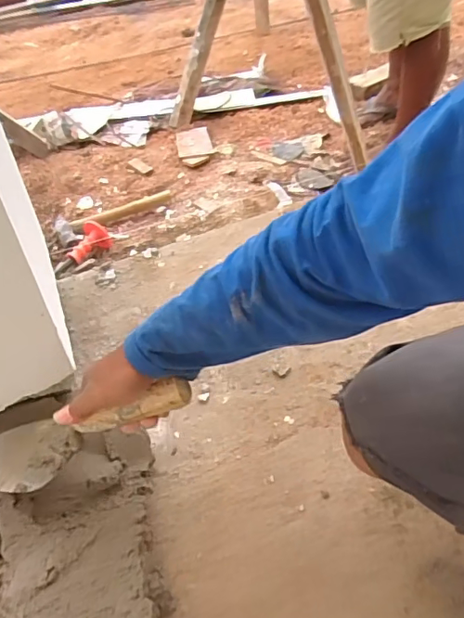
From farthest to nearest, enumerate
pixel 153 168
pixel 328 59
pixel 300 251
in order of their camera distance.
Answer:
pixel 153 168
pixel 328 59
pixel 300 251

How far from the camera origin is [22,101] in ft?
7.103

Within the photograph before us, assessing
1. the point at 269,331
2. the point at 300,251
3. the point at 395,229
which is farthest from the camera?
the point at 269,331

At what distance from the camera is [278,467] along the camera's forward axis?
66.1 cm

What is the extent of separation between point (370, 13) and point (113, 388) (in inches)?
39.03

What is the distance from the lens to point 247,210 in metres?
1.320

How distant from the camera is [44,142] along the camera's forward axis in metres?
1.818

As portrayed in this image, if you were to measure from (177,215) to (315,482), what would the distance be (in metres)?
0.879

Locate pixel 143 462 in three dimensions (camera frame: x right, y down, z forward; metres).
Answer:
(-0.108, 0.179, 0.635)

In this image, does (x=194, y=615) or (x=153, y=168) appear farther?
(x=153, y=168)

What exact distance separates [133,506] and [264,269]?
0.335 metres

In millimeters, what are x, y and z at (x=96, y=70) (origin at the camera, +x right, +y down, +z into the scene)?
(-665, -1169, 2370)

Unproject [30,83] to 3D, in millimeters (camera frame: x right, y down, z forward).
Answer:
(-964, -1081, 2312)

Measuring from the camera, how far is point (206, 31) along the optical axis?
5.397 ft

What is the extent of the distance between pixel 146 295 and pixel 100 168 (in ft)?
2.973

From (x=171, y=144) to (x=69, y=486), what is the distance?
1392 mm

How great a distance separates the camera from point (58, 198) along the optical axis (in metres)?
1.511

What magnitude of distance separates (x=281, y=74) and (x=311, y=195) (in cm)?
100.9

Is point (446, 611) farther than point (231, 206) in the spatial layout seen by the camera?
No

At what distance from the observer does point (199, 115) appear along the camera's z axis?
6.233 ft

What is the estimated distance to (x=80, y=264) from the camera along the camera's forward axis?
1198mm

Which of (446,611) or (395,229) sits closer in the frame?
(395,229)

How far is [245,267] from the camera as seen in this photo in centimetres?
42.3
